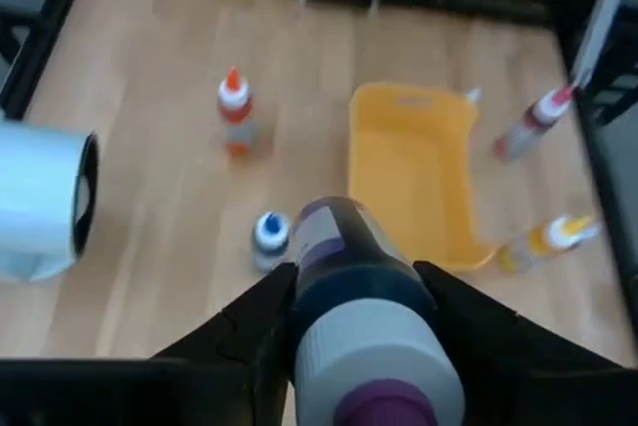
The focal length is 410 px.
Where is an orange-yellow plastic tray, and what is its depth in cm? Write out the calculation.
Location: (413, 121)
Edge pixels: (349, 185), (468, 171)
Apparent span = √((468 - 349)² + (185 - 171)²) = 120 px
Real span ≈ 14.0 cm
Distance = focal length × real span / apparent span = 410 × 14.0 / 120 = 47.8 cm
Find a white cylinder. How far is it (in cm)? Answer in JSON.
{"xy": [5, 174], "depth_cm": 27.8}
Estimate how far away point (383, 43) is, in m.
0.588
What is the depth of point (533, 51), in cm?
63.5
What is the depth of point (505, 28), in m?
0.646
